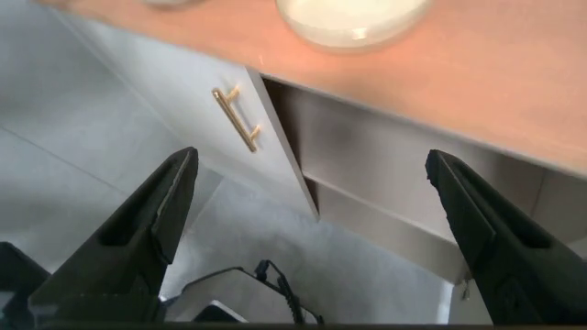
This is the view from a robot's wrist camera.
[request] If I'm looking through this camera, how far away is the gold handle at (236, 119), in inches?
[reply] 17.7 inches
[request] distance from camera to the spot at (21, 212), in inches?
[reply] 24.2 inches
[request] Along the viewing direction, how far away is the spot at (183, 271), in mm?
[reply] 1027 millimeters
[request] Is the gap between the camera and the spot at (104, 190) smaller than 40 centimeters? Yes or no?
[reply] no
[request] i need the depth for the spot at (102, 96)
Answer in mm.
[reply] 627 millimeters
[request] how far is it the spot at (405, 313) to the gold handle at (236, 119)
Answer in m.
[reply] 0.703 meters
